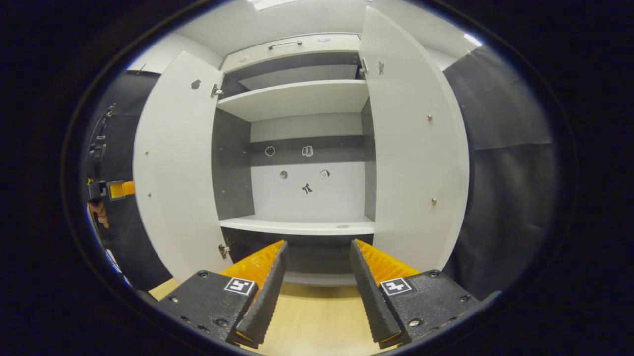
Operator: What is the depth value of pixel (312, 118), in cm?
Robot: 46.7cm
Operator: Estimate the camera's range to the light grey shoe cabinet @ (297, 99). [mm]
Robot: 351mm
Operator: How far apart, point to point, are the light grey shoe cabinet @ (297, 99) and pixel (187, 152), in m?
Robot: 0.298m
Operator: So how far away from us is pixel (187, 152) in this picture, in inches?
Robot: 9.8in
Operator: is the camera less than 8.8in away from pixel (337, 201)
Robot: No
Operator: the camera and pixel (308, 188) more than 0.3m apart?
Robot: Yes
